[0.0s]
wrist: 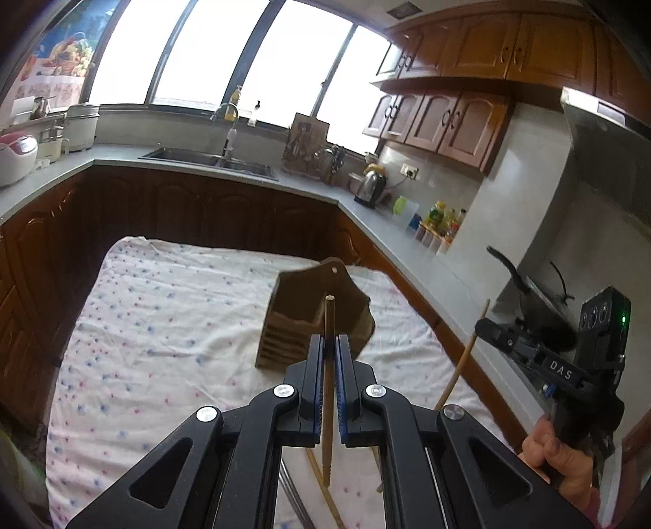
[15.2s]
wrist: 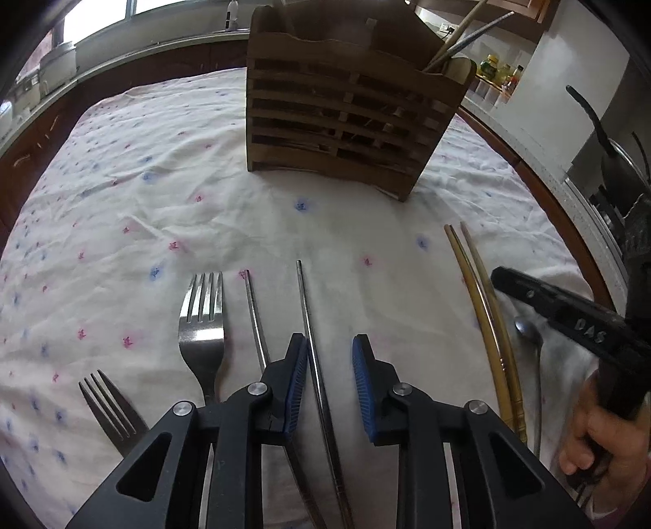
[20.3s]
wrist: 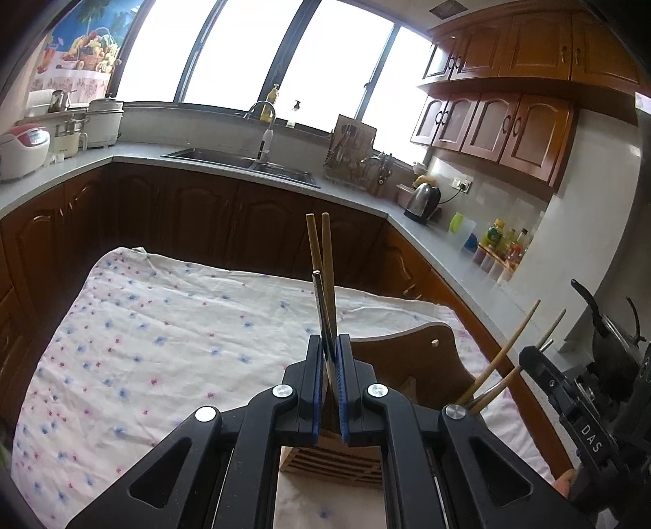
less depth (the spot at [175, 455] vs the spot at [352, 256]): the spot at [175, 455]
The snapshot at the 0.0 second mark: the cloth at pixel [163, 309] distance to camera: 37.5 cm
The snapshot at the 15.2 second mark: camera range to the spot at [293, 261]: 15.2 cm
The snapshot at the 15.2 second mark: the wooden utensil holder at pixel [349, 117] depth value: 15.0 cm
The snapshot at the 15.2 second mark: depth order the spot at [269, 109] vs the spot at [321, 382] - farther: the spot at [269, 109]
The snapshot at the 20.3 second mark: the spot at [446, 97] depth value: 119.8 cm
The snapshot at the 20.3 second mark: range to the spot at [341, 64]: 130.9 cm
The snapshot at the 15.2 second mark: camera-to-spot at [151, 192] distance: 15.5 cm
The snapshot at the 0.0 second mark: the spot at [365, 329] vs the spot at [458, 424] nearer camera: the spot at [458, 424]
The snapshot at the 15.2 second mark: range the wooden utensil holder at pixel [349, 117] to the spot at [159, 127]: 23.5 cm
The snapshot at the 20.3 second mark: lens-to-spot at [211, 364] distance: 27.2 cm
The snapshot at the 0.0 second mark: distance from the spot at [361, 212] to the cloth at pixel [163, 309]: 114.6 cm
